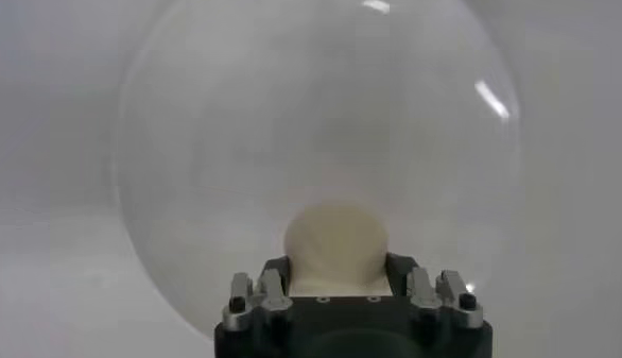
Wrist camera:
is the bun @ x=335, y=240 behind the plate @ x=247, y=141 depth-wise no
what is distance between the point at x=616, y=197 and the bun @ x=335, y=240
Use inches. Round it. approximately 13in
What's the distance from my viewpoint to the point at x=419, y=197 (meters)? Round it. approximately 0.29m
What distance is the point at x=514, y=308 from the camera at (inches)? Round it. approximately 13in
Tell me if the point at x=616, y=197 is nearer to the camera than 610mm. yes
